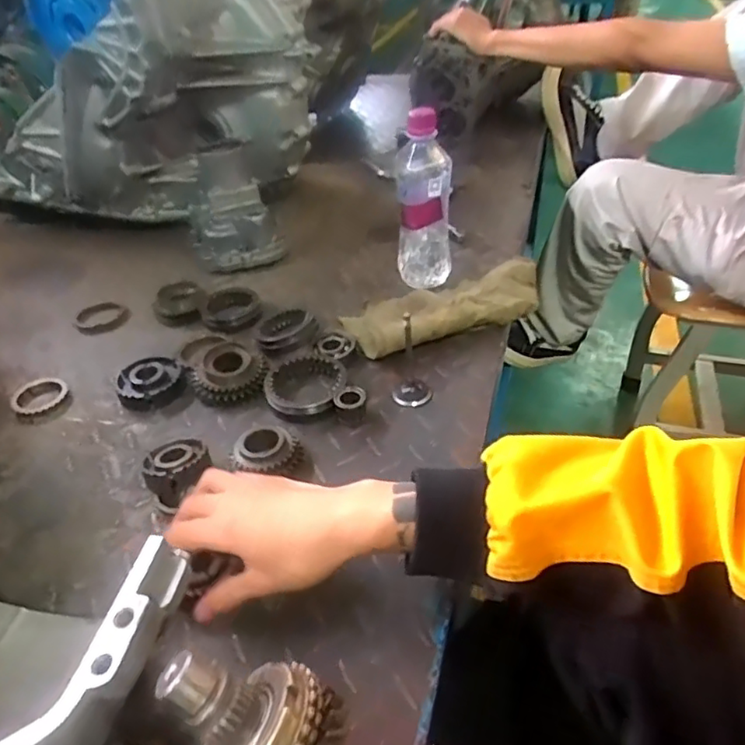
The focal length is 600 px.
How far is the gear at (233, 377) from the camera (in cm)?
60.4
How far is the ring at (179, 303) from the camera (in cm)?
71.6
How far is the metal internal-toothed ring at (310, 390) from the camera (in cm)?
58.5
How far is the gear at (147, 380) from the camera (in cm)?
61.8
